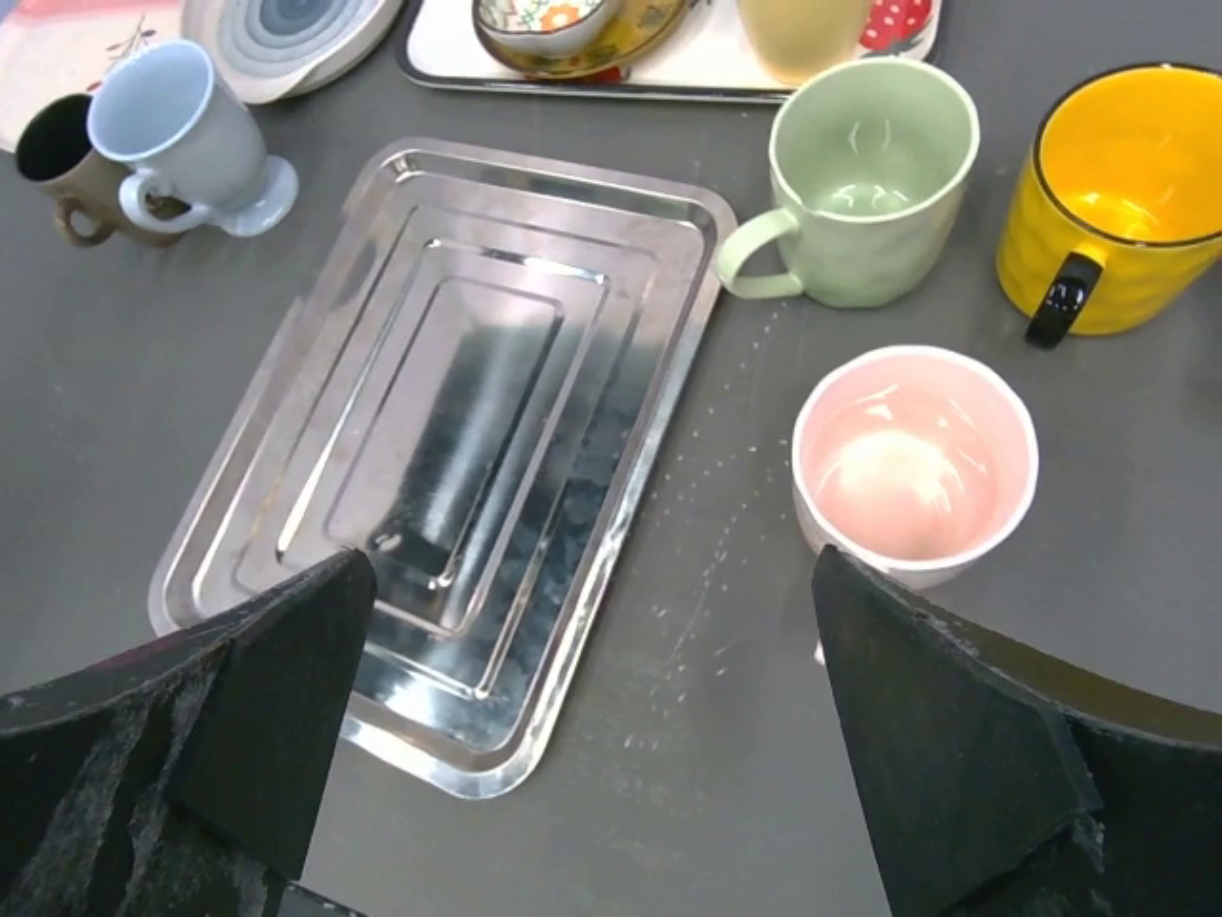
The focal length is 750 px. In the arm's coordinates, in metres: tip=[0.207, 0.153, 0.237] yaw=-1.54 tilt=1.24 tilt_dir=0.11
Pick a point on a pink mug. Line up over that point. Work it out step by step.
Pink mug: pixel (913, 469)
Where the gripper would land: (711, 669)
Error right in the picture ≈ 0.102 m
Error up in the picture ≈ 0.090 m
Picture right, in the arm's axes = (cos(yaw), sin(yaw)) = (cos(-1.54), sin(-1.54)) = (0.031, -1.000)
Picture up, in the arm's axes = (-sin(yaw), cos(yaw)) = (1.000, 0.031)
Move = error right × picture right + error up × picture up = 0.102 × (0.031, -1.000) + 0.090 × (1.000, 0.031) = (0.093, -0.099) m
Goal = tip + move = (0.207, 0.153) + (0.093, -0.099) = (0.300, 0.054) m
Length of the move = √(0.093² + (-0.099)²) = 0.136 m
Lined up already (within 0.02 m)? 0.136 ≥ 0.02, so no
